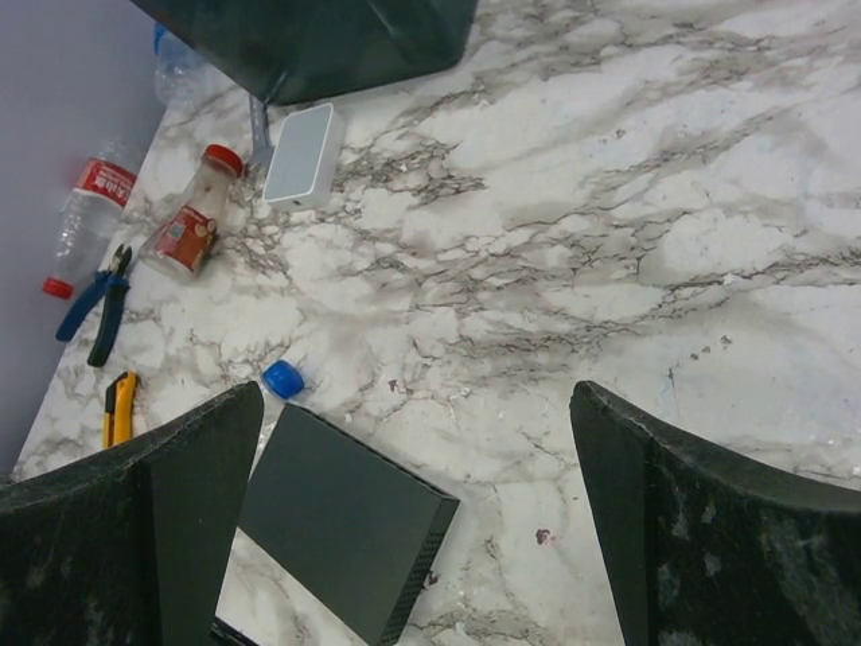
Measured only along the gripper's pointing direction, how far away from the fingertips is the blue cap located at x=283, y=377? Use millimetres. 162
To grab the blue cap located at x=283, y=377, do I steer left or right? left
